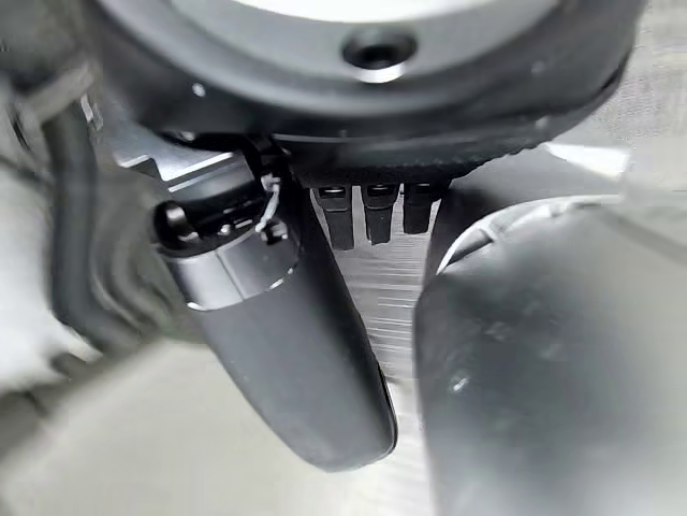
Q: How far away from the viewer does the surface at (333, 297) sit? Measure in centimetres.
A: 7.9 cm
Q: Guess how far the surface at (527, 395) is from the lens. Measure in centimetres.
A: 8.3 cm
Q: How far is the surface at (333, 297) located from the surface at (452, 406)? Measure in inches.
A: 2.0 in
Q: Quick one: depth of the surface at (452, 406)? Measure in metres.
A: 0.094 m
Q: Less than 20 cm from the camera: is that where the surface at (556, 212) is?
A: Yes
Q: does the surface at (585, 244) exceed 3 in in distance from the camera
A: Yes
